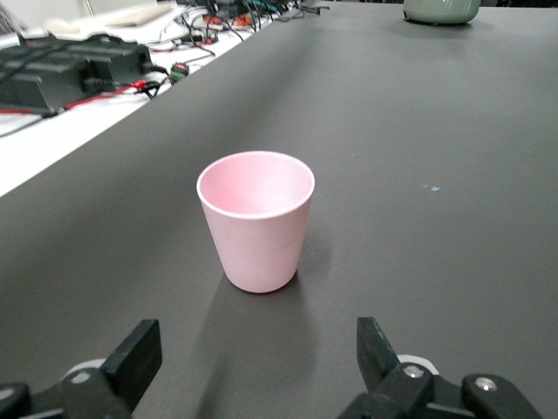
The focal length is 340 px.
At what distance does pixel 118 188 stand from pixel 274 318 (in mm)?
231

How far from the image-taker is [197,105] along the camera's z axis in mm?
541

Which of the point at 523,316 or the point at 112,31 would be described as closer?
the point at 523,316

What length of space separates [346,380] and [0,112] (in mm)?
644

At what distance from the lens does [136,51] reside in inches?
24.81

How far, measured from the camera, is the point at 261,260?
0.720 feet

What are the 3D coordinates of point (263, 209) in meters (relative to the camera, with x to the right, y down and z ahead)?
(-0.014, -0.003, 0.261)

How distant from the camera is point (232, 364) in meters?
0.205

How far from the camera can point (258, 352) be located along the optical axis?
0.211 meters

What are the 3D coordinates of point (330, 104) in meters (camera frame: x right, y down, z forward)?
(0.078, -0.176, 0.545)

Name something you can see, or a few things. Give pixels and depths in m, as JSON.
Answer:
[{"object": "cup", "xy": [255, 219], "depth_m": 0.192}]

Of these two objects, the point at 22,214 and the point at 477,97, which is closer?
the point at 22,214

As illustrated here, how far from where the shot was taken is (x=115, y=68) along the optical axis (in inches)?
23.11

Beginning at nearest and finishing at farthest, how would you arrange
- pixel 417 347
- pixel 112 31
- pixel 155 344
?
pixel 155 344 → pixel 417 347 → pixel 112 31

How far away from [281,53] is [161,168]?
54.5cm

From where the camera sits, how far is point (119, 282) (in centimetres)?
25.6

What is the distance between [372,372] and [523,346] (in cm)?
15.0

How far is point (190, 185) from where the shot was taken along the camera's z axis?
361 mm
